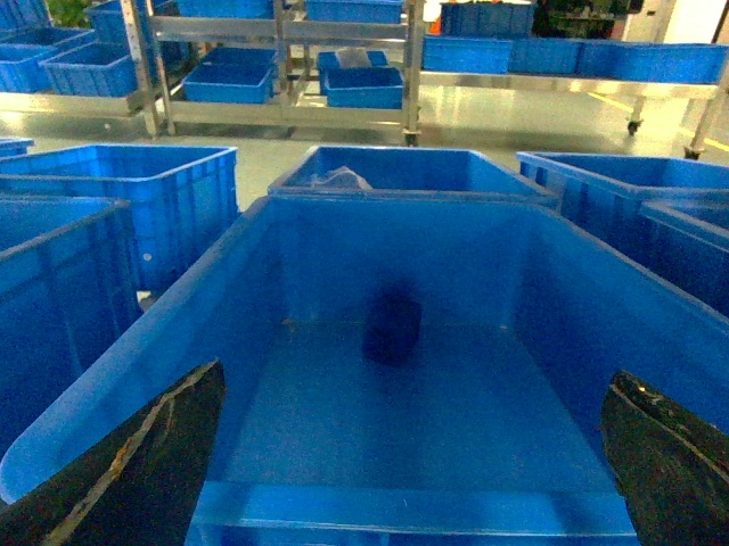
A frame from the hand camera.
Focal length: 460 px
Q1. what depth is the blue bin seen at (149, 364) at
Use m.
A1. Roughly 0.218 m.

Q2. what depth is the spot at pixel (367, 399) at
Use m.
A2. Roughly 0.440 m.

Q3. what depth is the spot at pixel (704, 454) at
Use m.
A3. Roughly 0.073 m.

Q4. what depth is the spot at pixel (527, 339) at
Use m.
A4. Roughly 0.511 m.

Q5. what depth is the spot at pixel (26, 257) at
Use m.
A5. Roughly 0.339 m.

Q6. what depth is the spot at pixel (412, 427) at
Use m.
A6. Roughly 0.410 m.

